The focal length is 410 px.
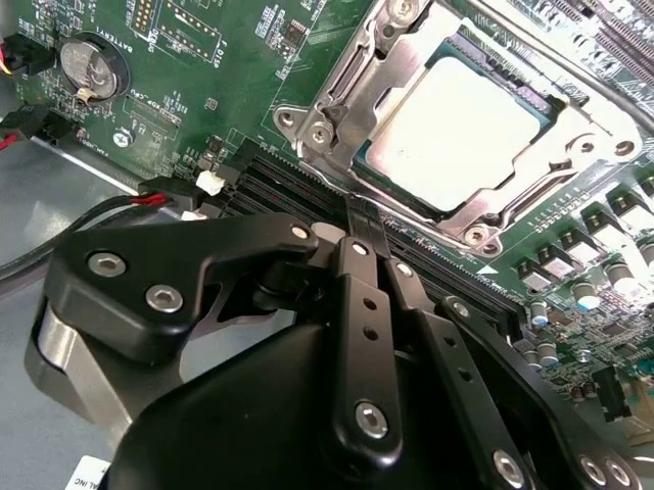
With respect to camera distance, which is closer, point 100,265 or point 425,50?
point 100,265

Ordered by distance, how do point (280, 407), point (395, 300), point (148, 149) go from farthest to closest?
point (148, 149), point (395, 300), point (280, 407)

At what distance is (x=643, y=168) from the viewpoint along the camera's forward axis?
0.13 m

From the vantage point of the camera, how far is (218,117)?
147 mm

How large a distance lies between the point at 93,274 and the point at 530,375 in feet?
0.33

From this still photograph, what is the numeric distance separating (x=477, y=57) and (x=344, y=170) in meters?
0.06

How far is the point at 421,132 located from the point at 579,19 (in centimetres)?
4.9

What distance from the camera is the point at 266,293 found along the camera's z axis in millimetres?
110

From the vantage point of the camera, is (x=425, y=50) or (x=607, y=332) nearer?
(x=425, y=50)

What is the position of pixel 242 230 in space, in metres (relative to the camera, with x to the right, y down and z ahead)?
(-0.021, -0.003, 0.101)

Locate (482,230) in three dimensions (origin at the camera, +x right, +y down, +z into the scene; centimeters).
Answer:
(5.7, -0.5, 14.7)

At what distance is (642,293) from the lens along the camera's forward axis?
162 millimetres

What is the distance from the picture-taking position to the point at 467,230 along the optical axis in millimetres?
150

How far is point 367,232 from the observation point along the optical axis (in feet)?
0.44

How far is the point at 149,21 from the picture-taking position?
0.423 feet

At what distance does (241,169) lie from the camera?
138 mm

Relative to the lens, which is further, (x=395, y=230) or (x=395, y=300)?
(x=395, y=230)

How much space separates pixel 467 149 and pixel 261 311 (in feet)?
0.27

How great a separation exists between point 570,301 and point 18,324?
206 millimetres

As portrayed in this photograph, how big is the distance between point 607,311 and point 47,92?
0.25 m

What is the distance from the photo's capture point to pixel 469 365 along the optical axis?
87 mm

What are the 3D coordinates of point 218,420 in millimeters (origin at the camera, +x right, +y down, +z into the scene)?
(-16, 27, 60)

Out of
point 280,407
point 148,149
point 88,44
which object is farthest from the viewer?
point 148,149
